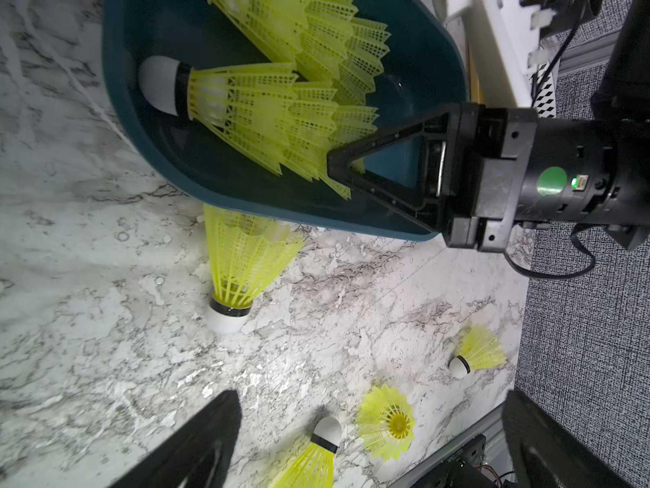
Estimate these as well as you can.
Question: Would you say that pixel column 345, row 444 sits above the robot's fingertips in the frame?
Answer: no

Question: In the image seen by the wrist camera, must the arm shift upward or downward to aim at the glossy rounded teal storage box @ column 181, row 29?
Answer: up

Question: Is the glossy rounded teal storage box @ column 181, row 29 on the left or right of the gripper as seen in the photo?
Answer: left

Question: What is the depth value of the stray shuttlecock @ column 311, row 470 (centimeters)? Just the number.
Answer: 23

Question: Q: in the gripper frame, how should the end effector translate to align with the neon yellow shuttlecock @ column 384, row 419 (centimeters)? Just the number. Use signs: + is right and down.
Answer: 2, 21

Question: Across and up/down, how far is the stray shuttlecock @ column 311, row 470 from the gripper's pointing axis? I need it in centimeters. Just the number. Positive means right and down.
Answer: -5, 17

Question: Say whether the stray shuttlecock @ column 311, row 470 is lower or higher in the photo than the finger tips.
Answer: lower

